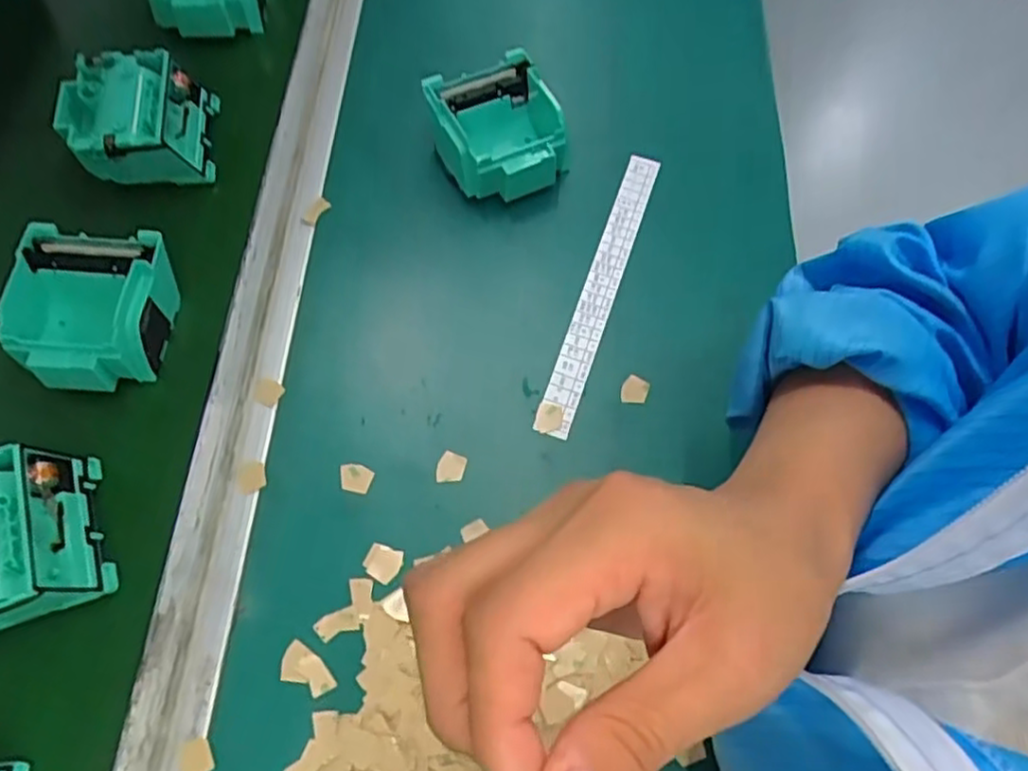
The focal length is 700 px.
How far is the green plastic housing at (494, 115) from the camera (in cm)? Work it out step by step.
Opposite edges: (479, 71), (521, 198)
Real span ≈ 8.4 cm
Span in the image = √((521 − 479)² + (198 − 71)²) = 134 px
Depth = focal length × real span / span in the image = 700 × 8.4 / 134 = 43.9 cm
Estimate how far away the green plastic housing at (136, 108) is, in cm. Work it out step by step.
Opposite edges: (53, 111), (220, 111)
Real span ≈ 10.3 cm
Span in the image = 220 − 53 = 167 px
Depth = focal length × real span / span in the image = 700 × 10.3 / 167 = 43.2 cm
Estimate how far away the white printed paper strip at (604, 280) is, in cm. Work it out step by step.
Opposite edges: (648, 157), (549, 435)
Real span ≈ 17.7 cm
Span in the image = √((648 − 549)² + (435 − 157)²) = 295 px
Depth = focal length × real span / span in the image = 700 × 17.7 / 295 = 42.0 cm
